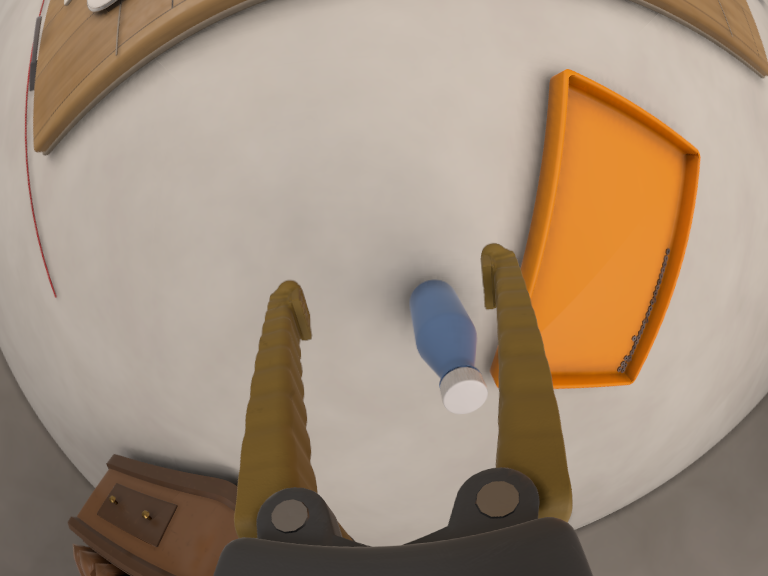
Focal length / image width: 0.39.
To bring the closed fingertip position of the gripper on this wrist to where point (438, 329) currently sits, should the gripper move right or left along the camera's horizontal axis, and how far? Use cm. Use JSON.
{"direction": "right", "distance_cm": 4.0}

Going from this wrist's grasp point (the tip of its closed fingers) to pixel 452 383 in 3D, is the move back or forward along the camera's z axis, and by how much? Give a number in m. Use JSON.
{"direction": "back", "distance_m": 0.038}

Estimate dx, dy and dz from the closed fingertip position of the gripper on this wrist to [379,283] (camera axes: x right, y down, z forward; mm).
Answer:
(-12, -3, 125)

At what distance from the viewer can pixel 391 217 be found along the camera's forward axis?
1.085 feet

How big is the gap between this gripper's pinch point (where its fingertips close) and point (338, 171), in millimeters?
162

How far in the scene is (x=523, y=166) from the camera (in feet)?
1.000

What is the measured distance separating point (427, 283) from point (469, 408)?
172 mm

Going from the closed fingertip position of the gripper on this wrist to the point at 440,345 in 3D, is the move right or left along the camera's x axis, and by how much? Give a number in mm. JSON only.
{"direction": "right", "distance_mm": 40}

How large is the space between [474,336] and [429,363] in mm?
48

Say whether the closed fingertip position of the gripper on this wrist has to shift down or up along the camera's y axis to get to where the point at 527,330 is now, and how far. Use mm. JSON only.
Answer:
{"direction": "down", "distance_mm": 20}

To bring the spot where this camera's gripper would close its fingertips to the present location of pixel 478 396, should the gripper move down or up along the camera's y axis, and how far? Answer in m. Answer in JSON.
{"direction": "down", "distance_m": 0.081}

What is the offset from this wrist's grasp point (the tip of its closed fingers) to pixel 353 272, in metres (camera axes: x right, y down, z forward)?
(-0.044, -0.016, 0.121)

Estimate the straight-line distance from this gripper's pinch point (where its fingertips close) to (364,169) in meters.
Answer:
0.154

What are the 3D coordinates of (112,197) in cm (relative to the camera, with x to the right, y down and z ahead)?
(-43.1, -14.4, 31.3)

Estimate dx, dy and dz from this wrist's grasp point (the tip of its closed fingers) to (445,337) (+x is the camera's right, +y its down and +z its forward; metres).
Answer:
(0.045, 0.044, 0.009)

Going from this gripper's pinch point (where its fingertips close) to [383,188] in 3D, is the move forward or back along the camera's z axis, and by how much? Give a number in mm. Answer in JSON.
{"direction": "forward", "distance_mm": 86}

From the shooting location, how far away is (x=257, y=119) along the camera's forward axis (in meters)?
0.288

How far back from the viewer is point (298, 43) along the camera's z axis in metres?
0.254

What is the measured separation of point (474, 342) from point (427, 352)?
4.3 centimetres

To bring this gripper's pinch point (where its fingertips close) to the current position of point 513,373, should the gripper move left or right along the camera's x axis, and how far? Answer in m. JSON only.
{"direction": "right", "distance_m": 0.036}
